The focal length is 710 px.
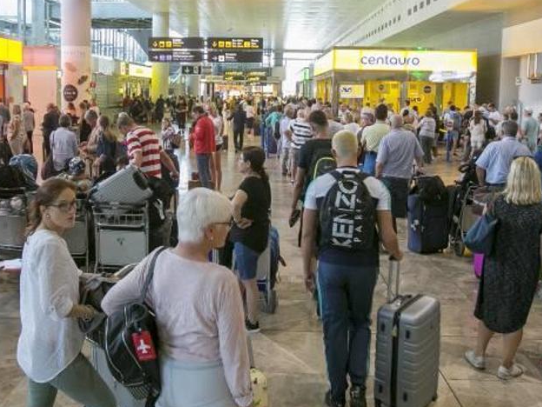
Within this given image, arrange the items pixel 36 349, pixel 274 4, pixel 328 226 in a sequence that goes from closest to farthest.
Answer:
pixel 36 349
pixel 328 226
pixel 274 4

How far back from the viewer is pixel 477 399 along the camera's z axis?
15.4ft

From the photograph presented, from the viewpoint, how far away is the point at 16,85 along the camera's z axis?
73.6ft

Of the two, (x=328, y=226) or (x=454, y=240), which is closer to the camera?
(x=328, y=226)

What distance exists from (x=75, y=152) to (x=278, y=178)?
6341 millimetres

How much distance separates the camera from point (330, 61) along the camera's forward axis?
22.2 m

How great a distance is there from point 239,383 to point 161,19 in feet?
113

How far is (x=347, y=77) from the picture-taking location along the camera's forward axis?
22483 millimetres

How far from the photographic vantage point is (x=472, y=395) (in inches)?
186

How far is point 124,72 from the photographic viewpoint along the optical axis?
40.0 meters

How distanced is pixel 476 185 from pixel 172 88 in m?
51.5

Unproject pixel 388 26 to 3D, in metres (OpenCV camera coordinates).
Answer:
(4.90, -7.38, 30.07)

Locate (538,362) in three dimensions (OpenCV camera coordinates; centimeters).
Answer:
(198, 118, 539)

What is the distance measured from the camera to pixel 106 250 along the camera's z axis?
256 inches

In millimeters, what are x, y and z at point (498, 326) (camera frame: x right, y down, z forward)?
(1524, 826, 4872)

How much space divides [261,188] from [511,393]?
224 cm

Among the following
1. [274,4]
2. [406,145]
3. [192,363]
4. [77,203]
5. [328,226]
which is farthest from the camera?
[274,4]

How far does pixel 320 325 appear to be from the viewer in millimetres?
6011

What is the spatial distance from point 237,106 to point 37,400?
1938 cm

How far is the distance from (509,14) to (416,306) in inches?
759

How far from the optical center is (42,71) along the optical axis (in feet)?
77.1

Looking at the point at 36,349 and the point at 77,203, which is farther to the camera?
the point at 77,203

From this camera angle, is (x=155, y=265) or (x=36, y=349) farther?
(x=36, y=349)
